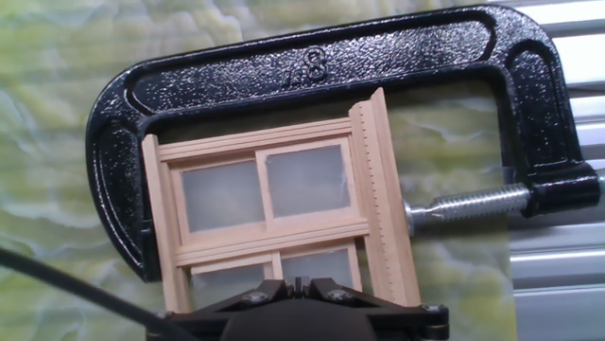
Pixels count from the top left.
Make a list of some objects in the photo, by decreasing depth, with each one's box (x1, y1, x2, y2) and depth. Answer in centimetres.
1. black metal C-clamp: [86, 6, 601, 281], 26.0 cm
2. small wooden window frame: [142, 88, 421, 313], 25.2 cm

